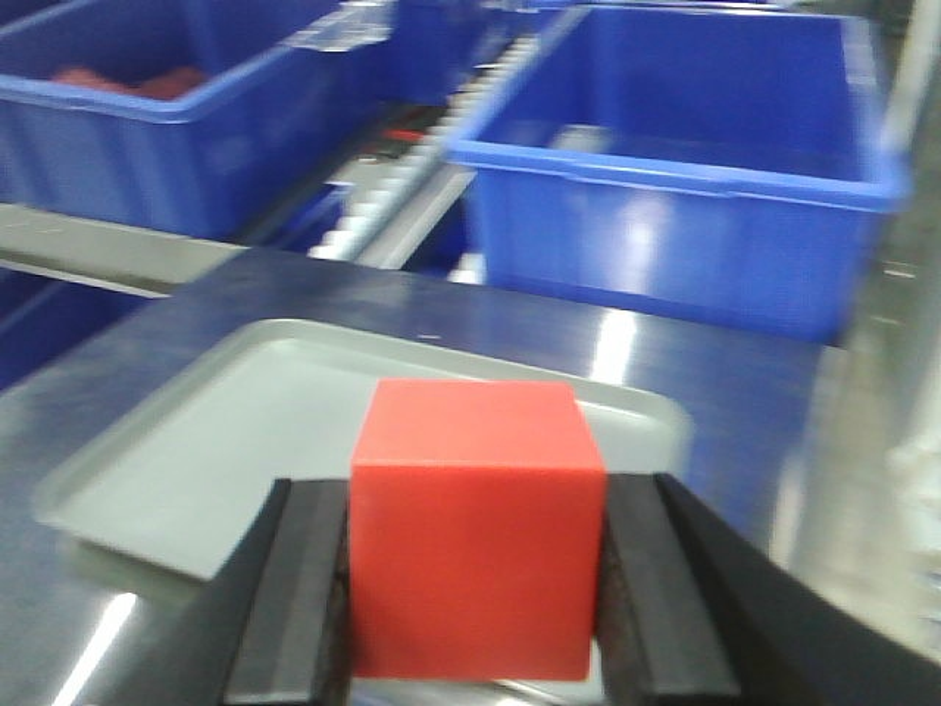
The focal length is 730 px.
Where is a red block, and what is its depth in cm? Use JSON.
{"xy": [475, 553], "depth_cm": 10.0}
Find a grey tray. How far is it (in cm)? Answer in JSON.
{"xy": [205, 428], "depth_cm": 49.3}
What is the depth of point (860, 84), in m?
0.70
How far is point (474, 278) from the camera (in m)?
0.70
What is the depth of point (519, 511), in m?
0.10
